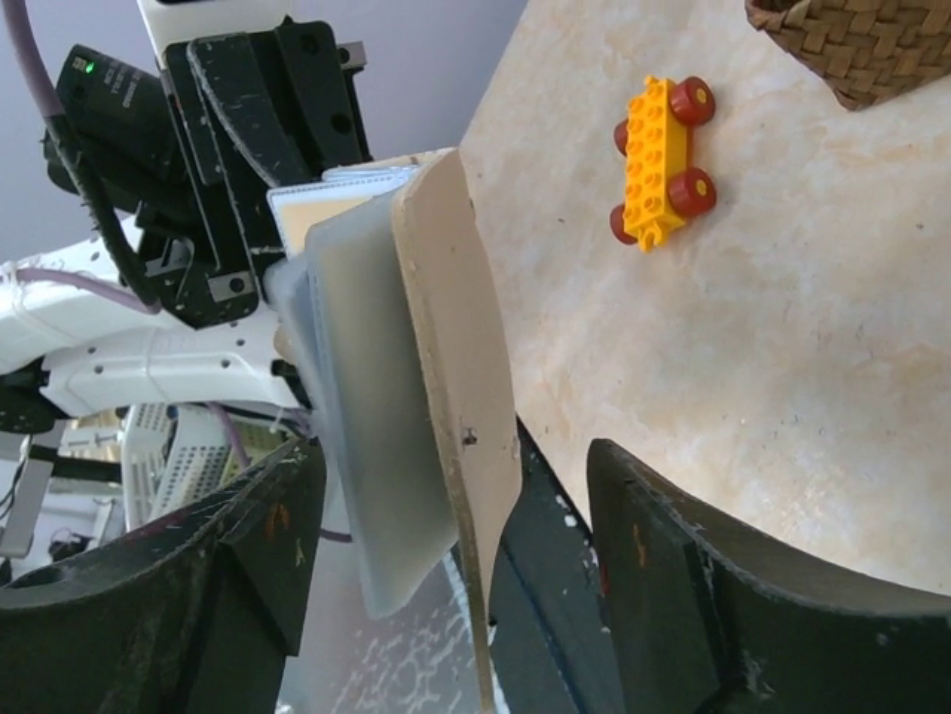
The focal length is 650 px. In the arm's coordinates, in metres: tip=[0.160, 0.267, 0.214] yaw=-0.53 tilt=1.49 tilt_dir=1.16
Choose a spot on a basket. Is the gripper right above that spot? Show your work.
Basket: at (881, 45)
Where the gripper would land: (891, 571)
Offset right in the image ≈ 0.086 m
Offset up in the image ≈ 0.189 m
Image right, in the arm's axes = (cos(yaw), sin(yaw)) = (cos(-0.53), sin(-0.53)) = (0.863, -0.506)
Image up, in the arm's axes = (-sin(yaw), cos(yaw)) = (0.506, 0.863)
Move = offset right × image right + offset up × image up = 0.086 × (0.863, -0.506) + 0.189 × (0.506, 0.863) = (0.170, 0.120) m
Goal = tip + move = (0.160, 0.267) + (0.170, 0.120) = (0.330, 0.387) m
Length of the move = √(0.170² + 0.120²) = 0.208 m
Lined up (within 0.02 m)? 0.208 ≥ 0.02, so no
